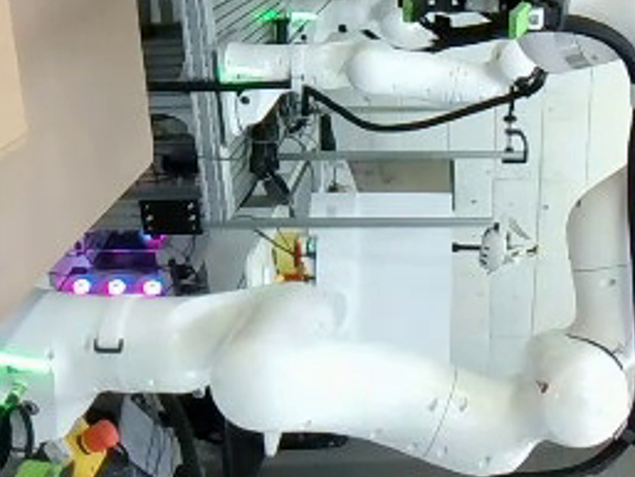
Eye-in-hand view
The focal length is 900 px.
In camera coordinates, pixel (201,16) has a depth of 6.1 feet.
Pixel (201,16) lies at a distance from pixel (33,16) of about 3.6 feet.
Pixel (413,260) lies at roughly 6.8 feet from the camera.
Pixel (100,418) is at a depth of 3.9 feet.
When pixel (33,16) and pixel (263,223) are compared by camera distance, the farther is pixel (263,223).
